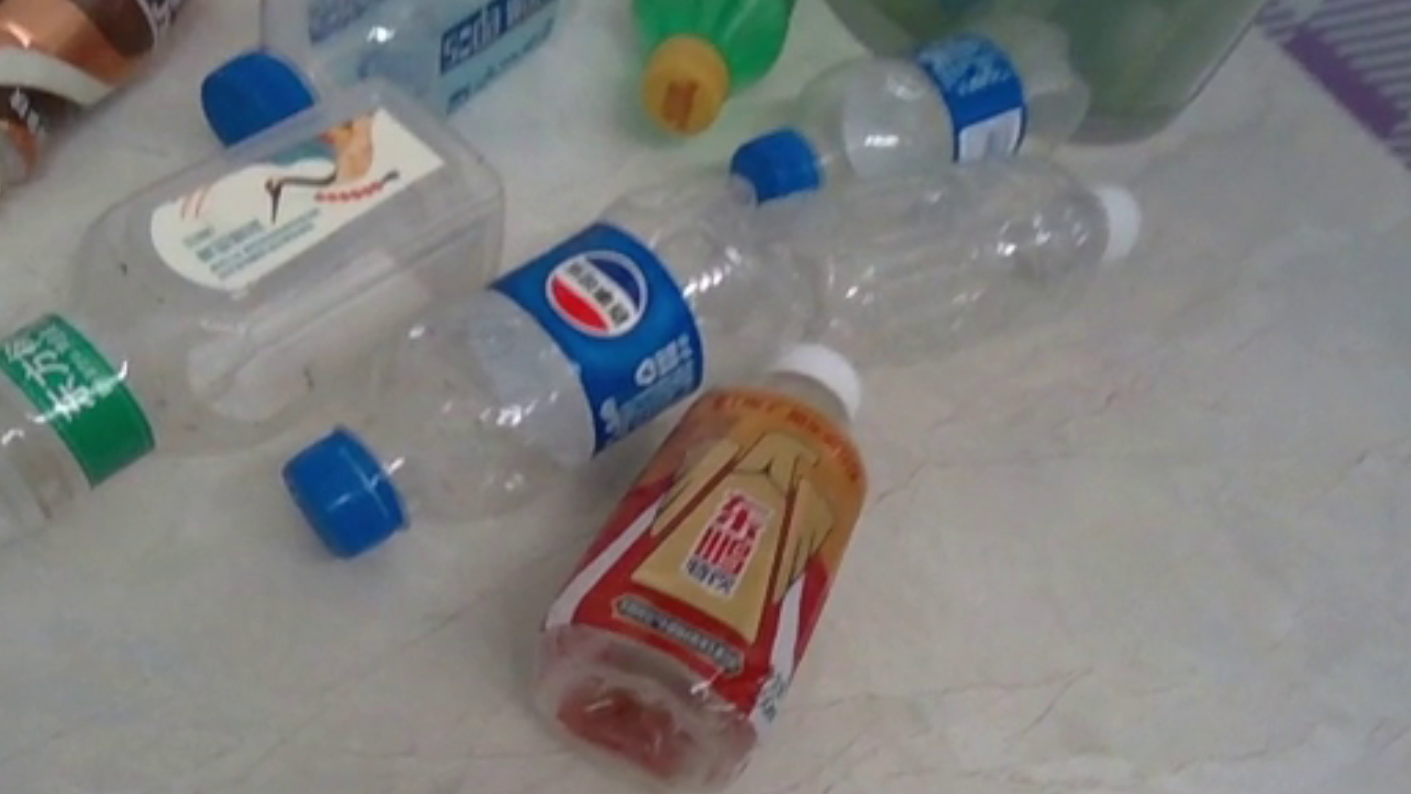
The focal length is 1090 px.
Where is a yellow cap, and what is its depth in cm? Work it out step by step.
Location: (690, 70)
Endpoints: (672, 127), (700, 41)
Size in the image = √((700 − 672)² + (127 − 41)²) = 90 px
True size ≈ 3.0 cm
Depth = focal length × true size ÷ size in the image = 1090 × 3.0 ÷ 90 = 36.3 cm
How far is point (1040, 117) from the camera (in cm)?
41.7
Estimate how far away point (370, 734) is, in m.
0.27
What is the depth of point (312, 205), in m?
0.27
